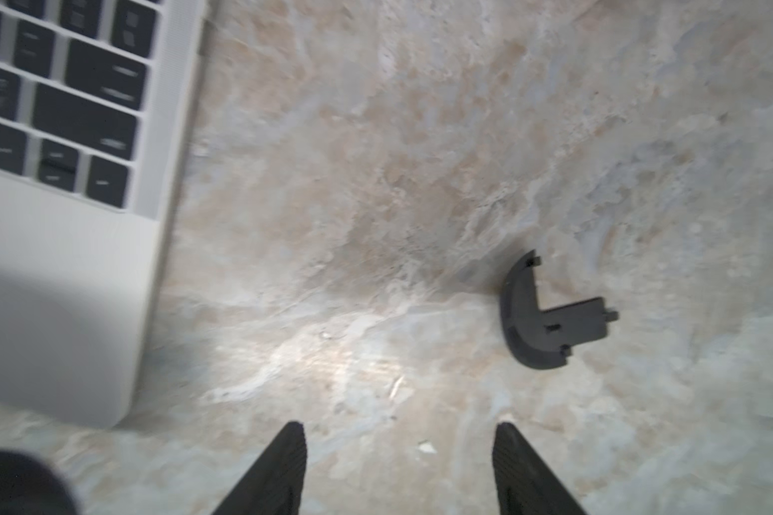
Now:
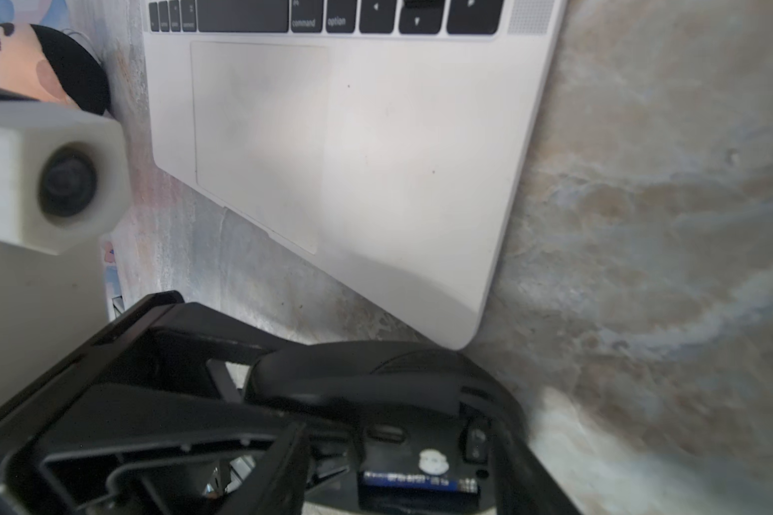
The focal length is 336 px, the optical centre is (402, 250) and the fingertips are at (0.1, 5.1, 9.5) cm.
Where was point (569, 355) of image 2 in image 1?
[199, 407]
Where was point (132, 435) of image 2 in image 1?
out of view
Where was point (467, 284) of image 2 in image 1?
[117, 374]
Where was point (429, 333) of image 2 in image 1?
[85, 420]
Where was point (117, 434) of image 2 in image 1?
out of view
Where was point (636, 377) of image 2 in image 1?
[234, 411]
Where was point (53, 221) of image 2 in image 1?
out of view
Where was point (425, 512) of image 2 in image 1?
out of view
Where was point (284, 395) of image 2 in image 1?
out of view
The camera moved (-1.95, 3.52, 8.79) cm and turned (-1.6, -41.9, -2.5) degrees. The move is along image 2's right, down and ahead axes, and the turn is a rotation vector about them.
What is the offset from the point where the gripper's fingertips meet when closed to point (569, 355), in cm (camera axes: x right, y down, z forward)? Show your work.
In image 1: (199, 407)
Lens distortion: small
Corrected for the turn = (199, 407) rotated by (1.6, 41.9, 2.5) degrees = (461, 373)
Disparity in x = 461 - 569 = -108 px
Pixels from centre = 461 - 402 = 59 px
Depth = (focal length * move right - pixels from centre * move ahead) / disparity = (336 * (-1.95) - 59 * 8.79) / (-108) = (-655.2 - 518.61) / (-108) = -1173.81 / (-108) = 10.9 cm
Right of the camera: about 5.5 cm
Down from the camera: about 3.2 cm
Offset = (right, down, depth) - fingertips = (5.5, 3.2, 10.9) - (0.1, 5.1, 9.5) = (5.4, -1.9, 1.4) cm
If I closed now, would that point be between the fingertips? no
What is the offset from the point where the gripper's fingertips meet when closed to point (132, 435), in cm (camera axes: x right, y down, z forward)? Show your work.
In image 1: out of view, so can't triangulate
Depth: about 8.9 cm
Right of the camera: about -7.1 cm
Down from the camera: about 4.6 cm
Offset = (right, down, depth) - fingertips = (-7.1, 4.6, 8.9) - (0.1, 5.1, 9.5) = (-7.2, -0.5, -0.6) cm
If I closed now, would that point be between the fingertips? no
